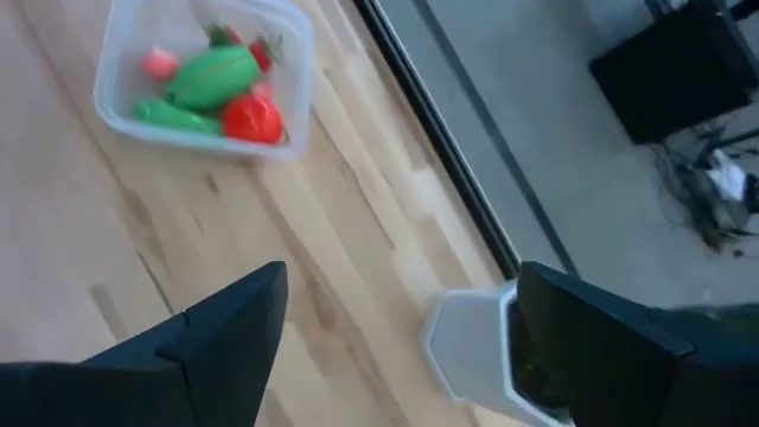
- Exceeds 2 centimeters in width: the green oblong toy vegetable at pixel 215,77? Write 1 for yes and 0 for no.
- 1
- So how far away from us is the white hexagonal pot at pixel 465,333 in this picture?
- 37.5 centimeters
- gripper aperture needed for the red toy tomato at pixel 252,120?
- 5.2 centimeters
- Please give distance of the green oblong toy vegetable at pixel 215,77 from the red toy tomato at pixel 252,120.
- 5.7 centimeters
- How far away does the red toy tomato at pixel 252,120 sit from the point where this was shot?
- 35.5 centimeters
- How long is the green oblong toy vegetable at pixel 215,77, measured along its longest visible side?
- 8.9 centimeters
